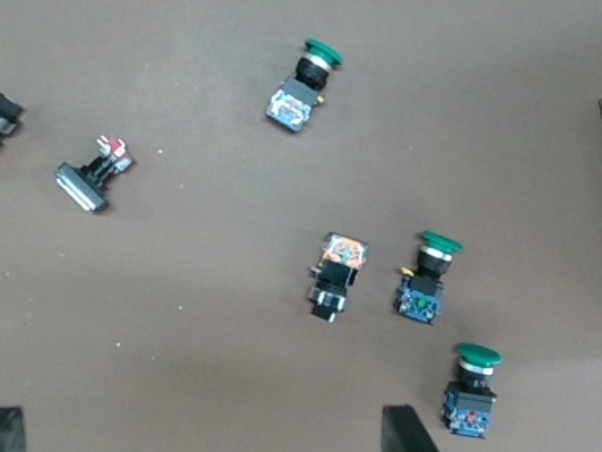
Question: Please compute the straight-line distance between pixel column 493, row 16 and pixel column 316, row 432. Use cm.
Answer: roughly 41.9cm

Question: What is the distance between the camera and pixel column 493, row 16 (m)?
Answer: roughly 0.573m

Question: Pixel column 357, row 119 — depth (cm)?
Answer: roughly 56.7cm

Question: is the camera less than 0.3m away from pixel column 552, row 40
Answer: no

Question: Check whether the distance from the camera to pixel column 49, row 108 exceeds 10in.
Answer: yes

